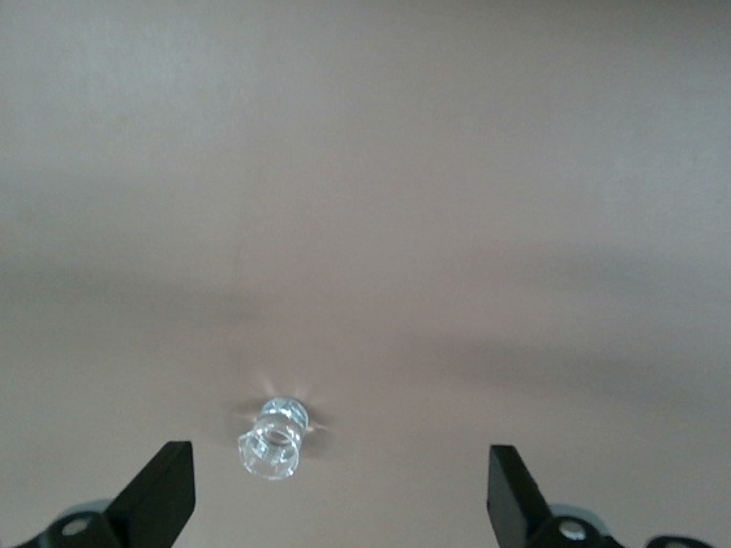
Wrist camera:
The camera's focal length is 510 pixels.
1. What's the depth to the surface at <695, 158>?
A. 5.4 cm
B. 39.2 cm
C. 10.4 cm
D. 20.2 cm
B.
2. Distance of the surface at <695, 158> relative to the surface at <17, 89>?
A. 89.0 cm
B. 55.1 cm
B.
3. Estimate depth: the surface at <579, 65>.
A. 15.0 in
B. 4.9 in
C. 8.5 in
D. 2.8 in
A.
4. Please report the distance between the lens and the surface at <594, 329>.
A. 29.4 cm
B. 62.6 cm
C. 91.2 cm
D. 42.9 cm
D.
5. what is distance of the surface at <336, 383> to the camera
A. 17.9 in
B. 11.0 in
A.
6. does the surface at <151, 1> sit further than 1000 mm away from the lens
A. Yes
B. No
B.
